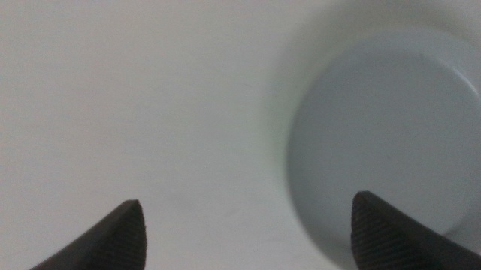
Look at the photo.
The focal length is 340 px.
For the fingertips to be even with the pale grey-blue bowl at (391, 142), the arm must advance 5.2 in.
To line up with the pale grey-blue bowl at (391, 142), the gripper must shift right.
